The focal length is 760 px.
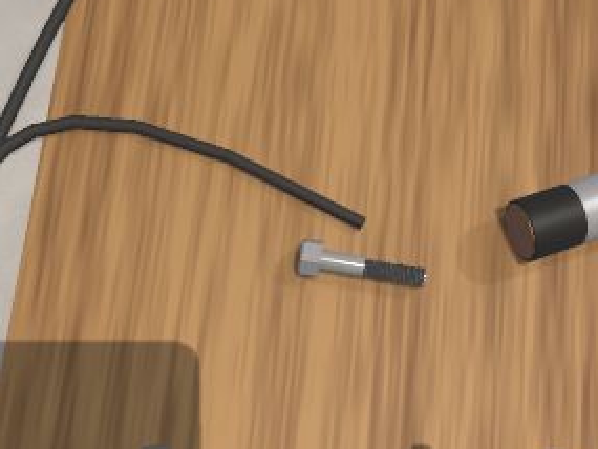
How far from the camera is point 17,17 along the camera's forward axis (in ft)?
0.820

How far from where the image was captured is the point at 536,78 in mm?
245

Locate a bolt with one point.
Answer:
(355, 265)

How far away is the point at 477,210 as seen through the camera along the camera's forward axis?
0.229 meters

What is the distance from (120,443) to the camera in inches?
8.01
